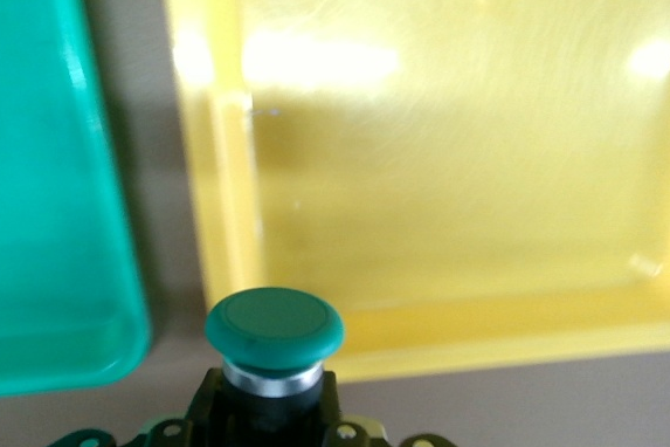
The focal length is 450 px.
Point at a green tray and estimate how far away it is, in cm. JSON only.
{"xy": [36, 301], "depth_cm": 22.9}
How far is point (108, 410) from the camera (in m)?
0.250
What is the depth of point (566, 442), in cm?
27.6
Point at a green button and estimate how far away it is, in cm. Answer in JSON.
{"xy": [262, 328], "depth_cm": 12.6}
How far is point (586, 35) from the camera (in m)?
0.207
